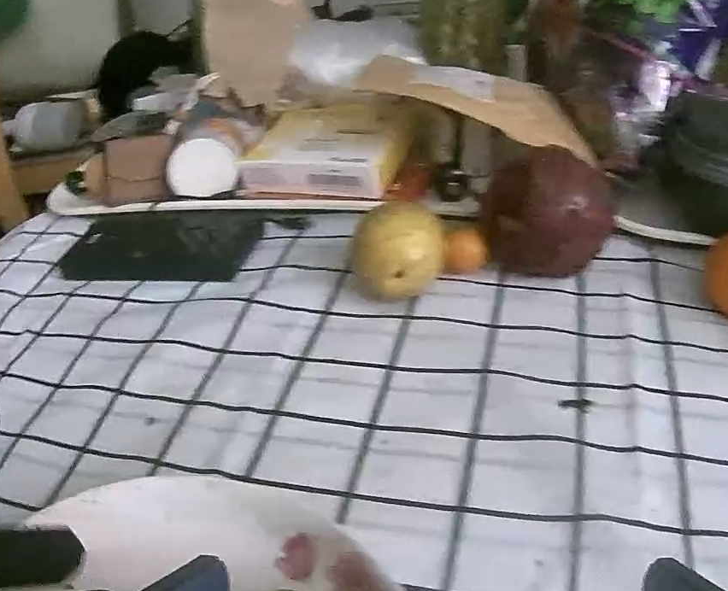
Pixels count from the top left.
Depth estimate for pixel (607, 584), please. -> 20.5cm
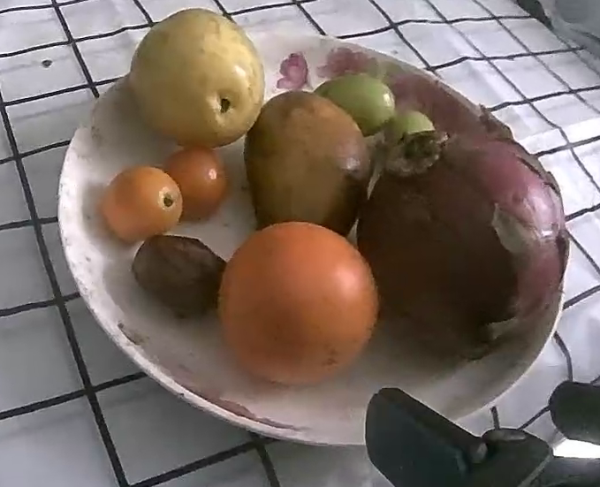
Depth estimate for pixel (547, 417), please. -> 25.3cm
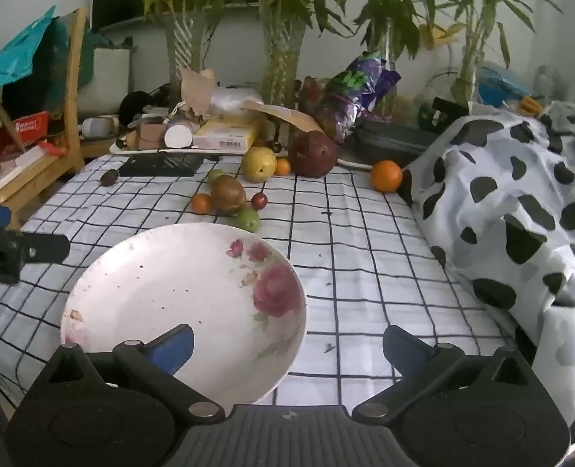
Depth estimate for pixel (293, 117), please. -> 50.3cm
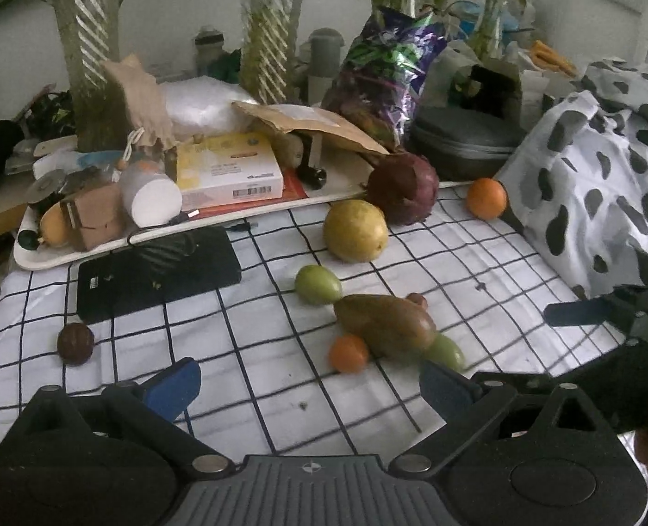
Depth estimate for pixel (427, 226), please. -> 37.4cm
